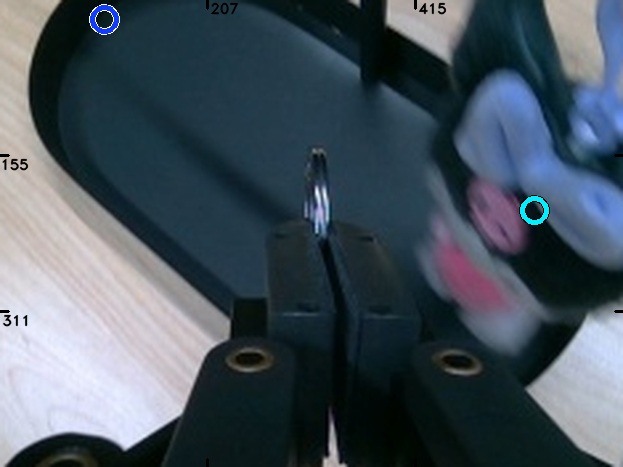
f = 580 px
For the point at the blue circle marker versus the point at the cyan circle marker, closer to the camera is the point at the cyan circle marker.
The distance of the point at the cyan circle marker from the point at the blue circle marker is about 0.273 metres.
